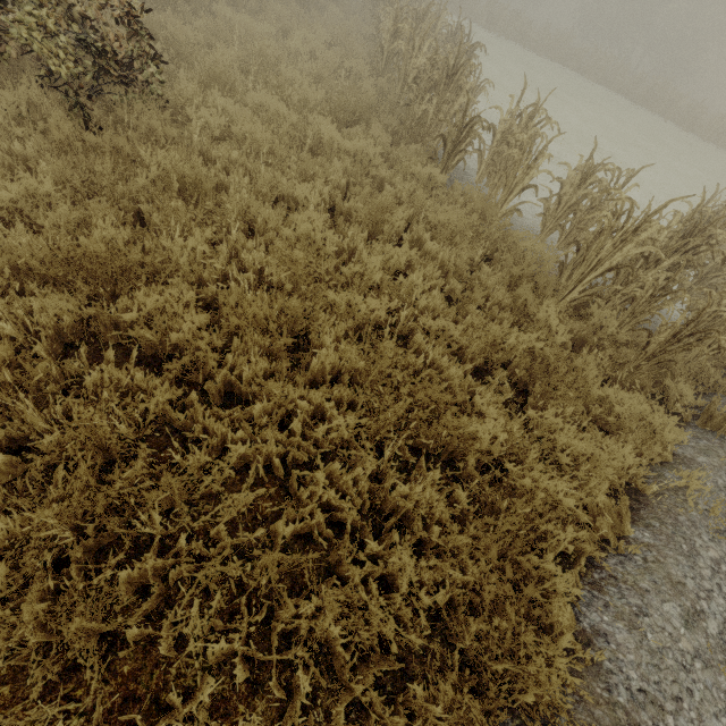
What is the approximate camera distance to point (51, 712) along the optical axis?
5.90ft

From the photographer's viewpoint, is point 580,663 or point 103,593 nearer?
point 103,593

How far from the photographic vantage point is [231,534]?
267 centimetres

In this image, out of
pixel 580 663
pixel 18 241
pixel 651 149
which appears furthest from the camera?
pixel 651 149

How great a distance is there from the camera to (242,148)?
5652 millimetres

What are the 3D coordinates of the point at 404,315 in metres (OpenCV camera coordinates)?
(0.48, -0.54, 4.17)

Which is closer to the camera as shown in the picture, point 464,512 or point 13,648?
point 13,648

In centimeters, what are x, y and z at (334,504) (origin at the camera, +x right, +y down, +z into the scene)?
(-23, 111, 286)

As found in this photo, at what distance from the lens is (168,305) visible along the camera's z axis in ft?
9.97

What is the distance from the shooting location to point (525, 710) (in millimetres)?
2312

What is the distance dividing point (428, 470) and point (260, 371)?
1820 millimetres

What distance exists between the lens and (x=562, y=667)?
220 cm

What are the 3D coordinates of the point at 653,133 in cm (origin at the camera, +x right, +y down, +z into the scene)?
(1921, -1517, 2397)

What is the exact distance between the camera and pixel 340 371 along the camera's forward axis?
11.8ft

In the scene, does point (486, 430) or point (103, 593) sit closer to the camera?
point (103, 593)

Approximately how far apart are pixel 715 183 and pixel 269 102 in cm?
2483

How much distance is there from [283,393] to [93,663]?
6.50 ft

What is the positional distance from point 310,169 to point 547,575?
5717 millimetres

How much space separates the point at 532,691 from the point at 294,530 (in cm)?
175

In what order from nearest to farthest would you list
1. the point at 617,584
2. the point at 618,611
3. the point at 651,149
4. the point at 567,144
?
1. the point at 618,611
2. the point at 617,584
3. the point at 567,144
4. the point at 651,149

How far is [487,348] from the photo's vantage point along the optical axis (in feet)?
13.9

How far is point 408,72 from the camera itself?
27.1 ft
